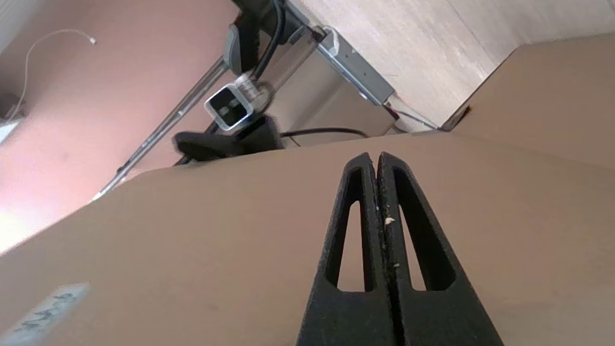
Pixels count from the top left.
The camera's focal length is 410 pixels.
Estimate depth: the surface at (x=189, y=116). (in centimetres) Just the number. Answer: 137.8
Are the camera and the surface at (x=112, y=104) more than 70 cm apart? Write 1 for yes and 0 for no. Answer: 1
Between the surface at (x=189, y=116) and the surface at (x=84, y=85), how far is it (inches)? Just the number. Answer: 13.0
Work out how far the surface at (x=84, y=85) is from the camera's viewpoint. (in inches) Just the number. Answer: 52.9
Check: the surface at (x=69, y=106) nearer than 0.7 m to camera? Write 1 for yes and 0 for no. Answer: 0
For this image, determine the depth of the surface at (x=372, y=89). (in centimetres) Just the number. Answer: 101.4
